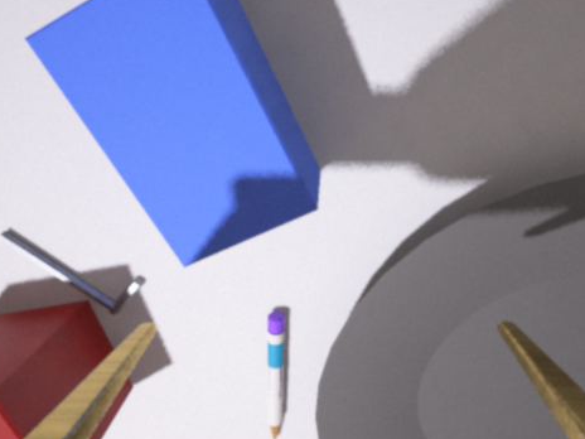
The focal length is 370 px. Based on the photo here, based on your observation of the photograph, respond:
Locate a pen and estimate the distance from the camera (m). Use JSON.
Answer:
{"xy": [275, 370], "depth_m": 0.184}

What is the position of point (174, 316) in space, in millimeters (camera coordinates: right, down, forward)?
(-57, 47, 186)

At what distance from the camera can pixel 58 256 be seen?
0.587ft

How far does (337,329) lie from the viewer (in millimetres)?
181

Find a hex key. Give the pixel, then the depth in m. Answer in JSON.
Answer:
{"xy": [71, 276], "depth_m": 0.179}

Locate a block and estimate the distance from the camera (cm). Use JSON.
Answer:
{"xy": [184, 114], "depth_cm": 10.2}

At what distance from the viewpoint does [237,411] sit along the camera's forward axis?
0.208m

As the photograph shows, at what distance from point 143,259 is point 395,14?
14.6 centimetres

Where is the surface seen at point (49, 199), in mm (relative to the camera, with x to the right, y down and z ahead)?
(-103, -8, 168)

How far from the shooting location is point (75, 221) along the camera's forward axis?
17.1 centimetres

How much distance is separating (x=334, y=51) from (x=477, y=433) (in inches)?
8.20

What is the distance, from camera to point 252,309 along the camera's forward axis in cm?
18.1

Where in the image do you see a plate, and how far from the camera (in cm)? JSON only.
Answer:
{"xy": [570, 286], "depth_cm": 15.6}

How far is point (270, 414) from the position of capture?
0.645 ft

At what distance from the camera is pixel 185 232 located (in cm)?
11.5

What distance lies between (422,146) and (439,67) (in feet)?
0.097

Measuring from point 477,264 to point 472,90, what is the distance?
0.070 m

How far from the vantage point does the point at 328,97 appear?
14.0 cm
